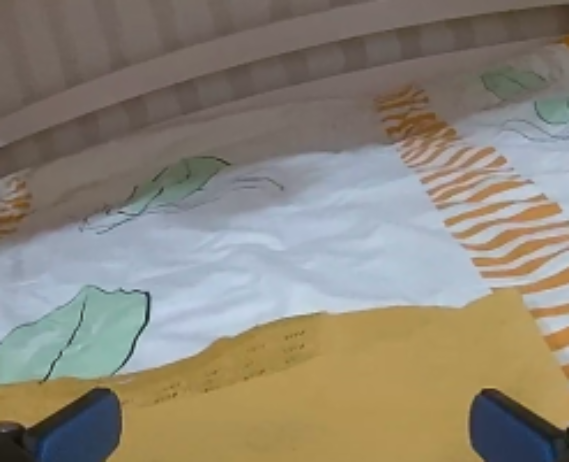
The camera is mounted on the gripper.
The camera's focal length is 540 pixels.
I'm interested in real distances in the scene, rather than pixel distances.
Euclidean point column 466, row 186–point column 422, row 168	0.107 m
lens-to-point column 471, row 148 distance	0.581 m
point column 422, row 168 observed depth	0.589 m
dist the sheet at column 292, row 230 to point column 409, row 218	0.114 m
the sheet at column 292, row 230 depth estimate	0.513 m
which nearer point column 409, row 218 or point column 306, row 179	Point column 409, row 218
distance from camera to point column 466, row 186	0.488 m
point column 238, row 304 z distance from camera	0.394 m
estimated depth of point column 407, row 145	0.710 m
